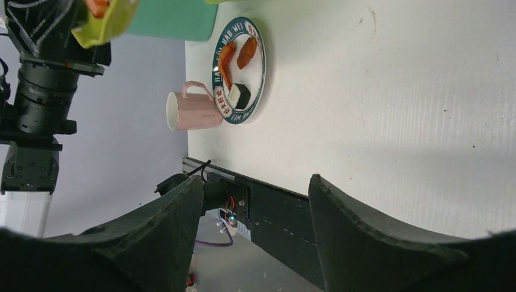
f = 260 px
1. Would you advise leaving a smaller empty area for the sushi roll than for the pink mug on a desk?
Yes.
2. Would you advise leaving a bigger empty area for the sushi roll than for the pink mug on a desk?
No.
